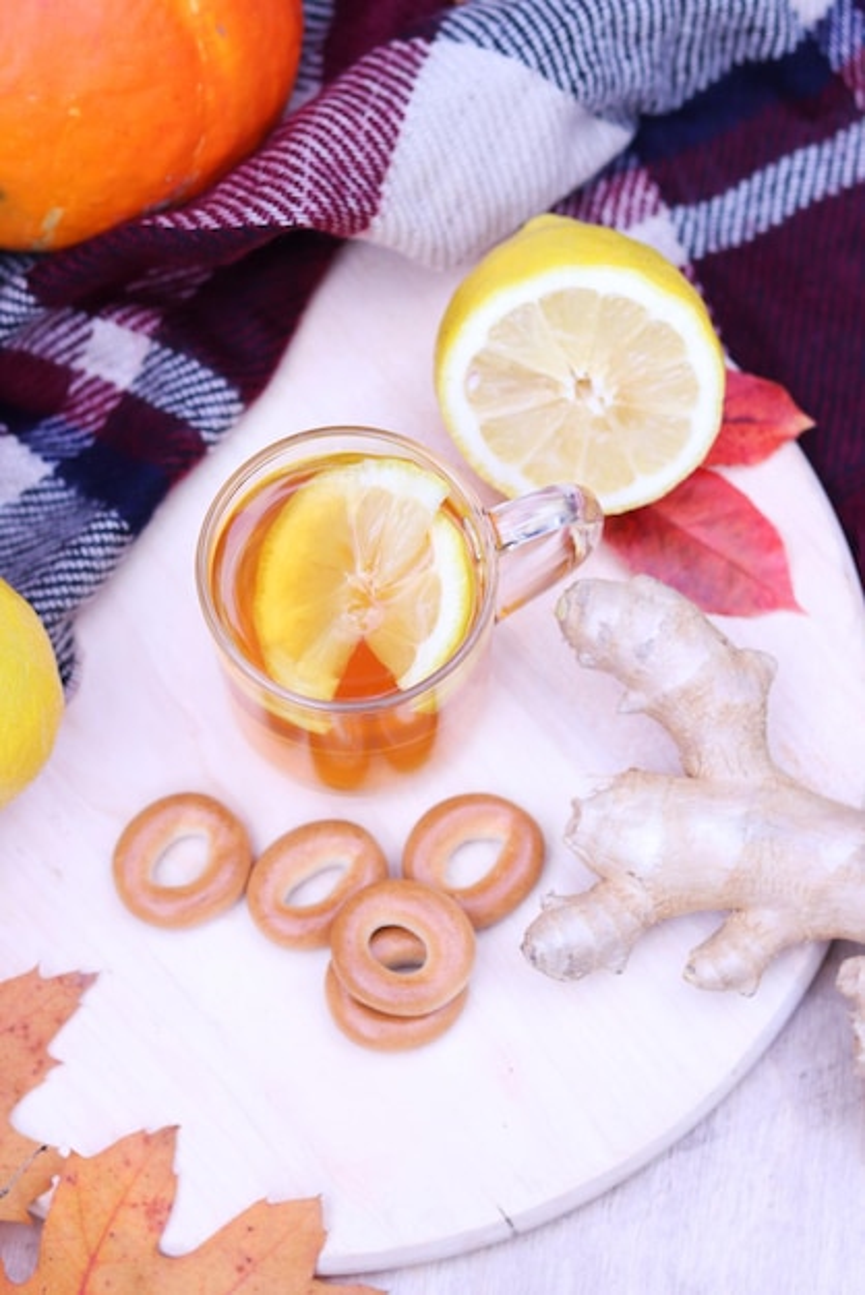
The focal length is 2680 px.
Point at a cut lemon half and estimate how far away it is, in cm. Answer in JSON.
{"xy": [580, 367], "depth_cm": 65.0}
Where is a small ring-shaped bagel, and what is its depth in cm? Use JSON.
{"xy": [419, 923], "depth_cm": 62.2}
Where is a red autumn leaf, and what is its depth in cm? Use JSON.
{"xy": [708, 547], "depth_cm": 67.4}
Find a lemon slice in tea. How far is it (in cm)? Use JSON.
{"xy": [363, 578], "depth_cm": 62.6}
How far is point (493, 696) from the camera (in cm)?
65.8
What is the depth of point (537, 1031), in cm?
62.5
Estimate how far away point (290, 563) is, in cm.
62.9
